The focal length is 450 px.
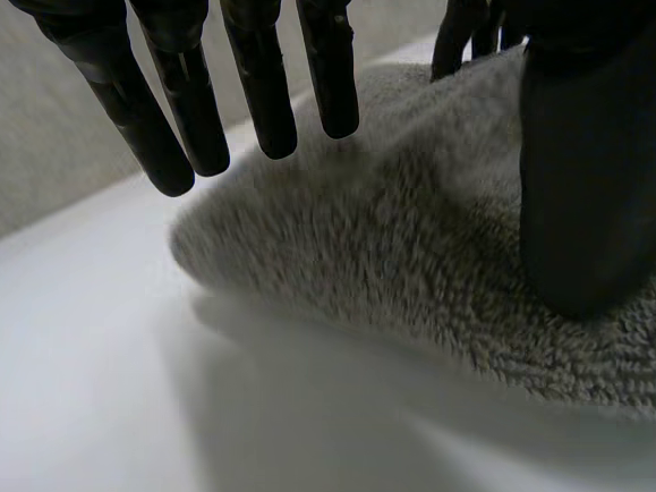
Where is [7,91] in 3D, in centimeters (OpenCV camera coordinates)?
(-40.5, -19.6, 55.6)

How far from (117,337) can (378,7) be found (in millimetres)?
730

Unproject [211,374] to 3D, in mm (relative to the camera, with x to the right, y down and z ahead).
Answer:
(-62, 68, 236)

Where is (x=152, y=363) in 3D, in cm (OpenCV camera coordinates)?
(-10.0, 6.7, 25.1)

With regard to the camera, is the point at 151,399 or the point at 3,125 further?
the point at 3,125

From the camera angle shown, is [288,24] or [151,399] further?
[288,24]

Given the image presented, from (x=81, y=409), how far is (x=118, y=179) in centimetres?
48.2

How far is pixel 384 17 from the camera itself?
79.4cm

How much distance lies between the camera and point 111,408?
0.23 metres

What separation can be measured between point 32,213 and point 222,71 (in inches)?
13.33

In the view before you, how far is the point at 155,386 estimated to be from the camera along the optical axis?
235mm

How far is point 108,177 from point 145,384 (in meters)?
0.49

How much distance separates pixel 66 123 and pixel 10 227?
159mm

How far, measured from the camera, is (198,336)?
0.26 metres

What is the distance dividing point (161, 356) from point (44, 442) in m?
0.07

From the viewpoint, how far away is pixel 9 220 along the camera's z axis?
1.939ft

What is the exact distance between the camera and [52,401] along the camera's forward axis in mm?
244

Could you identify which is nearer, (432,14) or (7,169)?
(7,169)

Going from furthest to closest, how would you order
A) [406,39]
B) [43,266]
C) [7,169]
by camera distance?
[406,39], [7,169], [43,266]

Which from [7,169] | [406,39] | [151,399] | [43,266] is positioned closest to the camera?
[151,399]

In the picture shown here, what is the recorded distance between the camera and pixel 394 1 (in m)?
0.80

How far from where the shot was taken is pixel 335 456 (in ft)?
0.61

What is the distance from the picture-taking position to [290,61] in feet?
2.39
